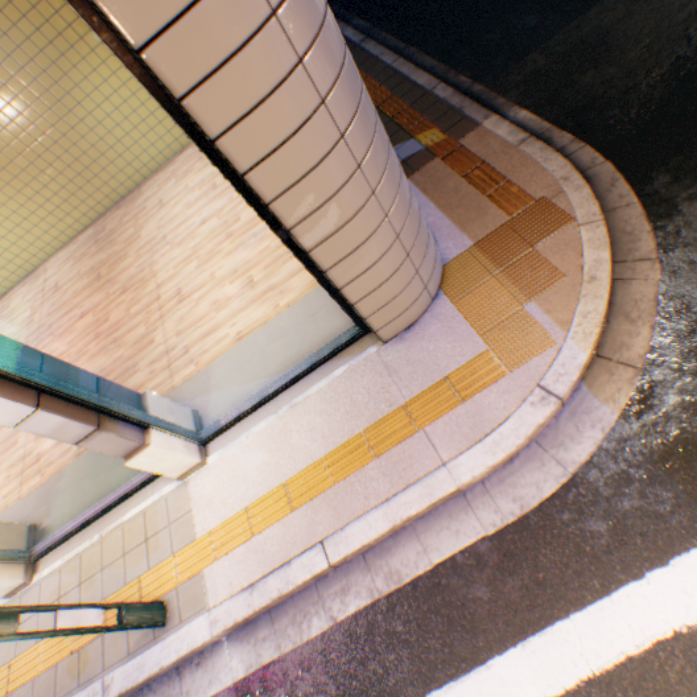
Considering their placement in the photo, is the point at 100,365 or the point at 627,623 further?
the point at 100,365

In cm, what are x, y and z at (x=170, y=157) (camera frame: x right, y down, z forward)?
(-404, -435, 936)

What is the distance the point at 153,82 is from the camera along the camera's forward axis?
236 cm

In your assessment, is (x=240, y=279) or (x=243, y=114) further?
(x=240, y=279)

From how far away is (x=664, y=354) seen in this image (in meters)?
3.65

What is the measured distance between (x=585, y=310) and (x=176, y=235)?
6965mm

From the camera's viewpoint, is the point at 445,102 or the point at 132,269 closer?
the point at 445,102

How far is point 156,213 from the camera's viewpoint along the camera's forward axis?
864 centimetres

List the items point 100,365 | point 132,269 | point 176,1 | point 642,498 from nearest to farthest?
point 176,1 → point 642,498 → point 100,365 → point 132,269

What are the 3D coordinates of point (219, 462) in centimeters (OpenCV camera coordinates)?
(-151, 133, 501)

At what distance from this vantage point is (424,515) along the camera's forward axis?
12.9 feet

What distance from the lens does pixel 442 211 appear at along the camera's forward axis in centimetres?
516

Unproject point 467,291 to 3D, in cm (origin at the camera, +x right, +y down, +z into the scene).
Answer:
(128, -62, 451)

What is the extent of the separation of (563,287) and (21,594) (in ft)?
24.3

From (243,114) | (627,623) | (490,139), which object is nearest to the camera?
(243,114)

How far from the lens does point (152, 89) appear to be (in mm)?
2382

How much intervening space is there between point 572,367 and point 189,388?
465 cm

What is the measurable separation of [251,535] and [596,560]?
3.08 meters

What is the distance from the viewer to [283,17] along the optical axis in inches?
89.1

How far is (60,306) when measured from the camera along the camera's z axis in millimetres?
8673

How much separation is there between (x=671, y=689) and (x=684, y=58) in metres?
6.21

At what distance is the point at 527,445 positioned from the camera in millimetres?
3795

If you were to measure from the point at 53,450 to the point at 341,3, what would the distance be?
11222mm
